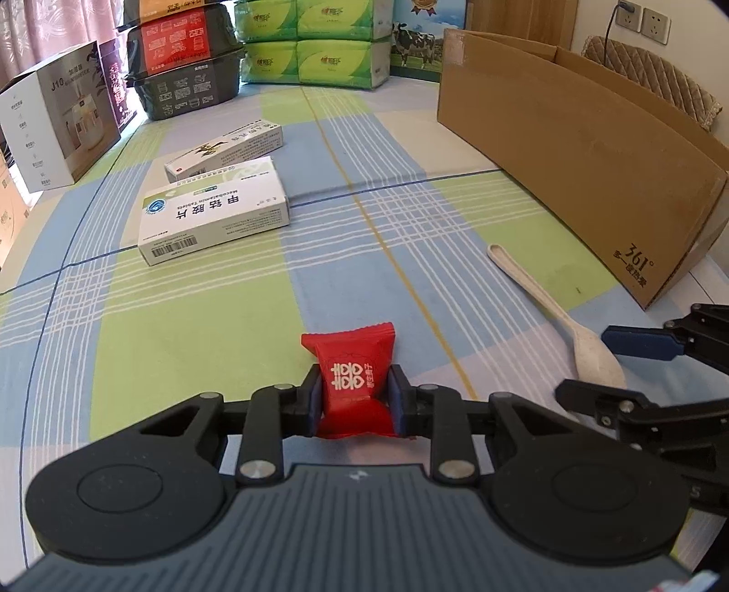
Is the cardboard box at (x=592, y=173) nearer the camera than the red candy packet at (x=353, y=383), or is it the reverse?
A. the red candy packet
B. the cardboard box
A
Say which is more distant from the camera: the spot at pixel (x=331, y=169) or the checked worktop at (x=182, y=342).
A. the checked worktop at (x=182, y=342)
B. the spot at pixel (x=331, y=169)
B
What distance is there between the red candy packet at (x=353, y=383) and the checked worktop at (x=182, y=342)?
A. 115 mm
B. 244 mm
A
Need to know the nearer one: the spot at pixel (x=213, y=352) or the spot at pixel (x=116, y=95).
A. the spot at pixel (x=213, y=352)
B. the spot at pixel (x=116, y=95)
A
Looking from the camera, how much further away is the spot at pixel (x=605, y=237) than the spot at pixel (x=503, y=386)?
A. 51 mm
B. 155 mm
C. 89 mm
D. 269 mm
A
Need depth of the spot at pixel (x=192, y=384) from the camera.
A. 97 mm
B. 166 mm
B
